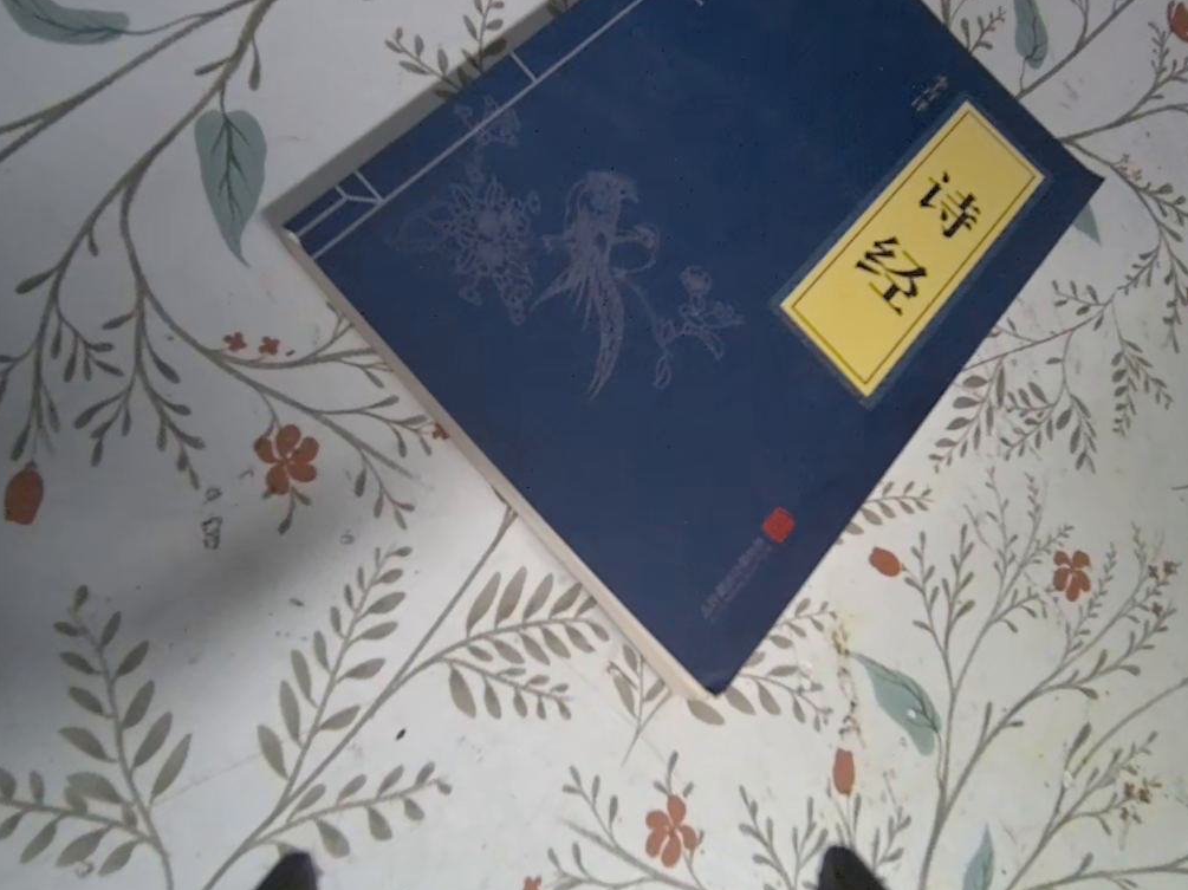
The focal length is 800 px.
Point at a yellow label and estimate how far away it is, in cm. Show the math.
Position in the image: (906, 252)
Edges: (869, 206), (959, 288)
Apparent size = √((959 - 869)² + (288 - 206)²) = 122 px
Actual size ≈ 3.1 cm
Depth = focal length × actual size / apparent size = 800 × 3.1 / 122 = 20.3 cm
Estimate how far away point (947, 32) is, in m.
0.24
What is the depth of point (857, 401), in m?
0.20
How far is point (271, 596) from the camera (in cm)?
16.1
